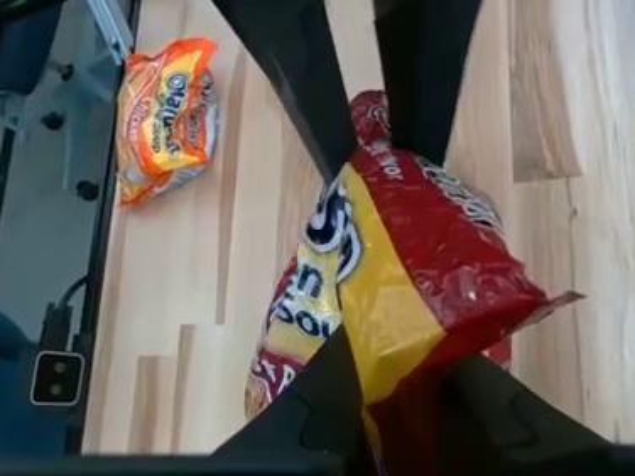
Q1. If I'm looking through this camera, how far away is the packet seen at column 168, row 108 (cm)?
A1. It's about 45.0 centimetres away.

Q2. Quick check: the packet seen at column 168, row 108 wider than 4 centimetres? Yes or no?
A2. yes

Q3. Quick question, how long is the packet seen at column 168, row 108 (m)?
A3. It measures roughly 0.123 metres.

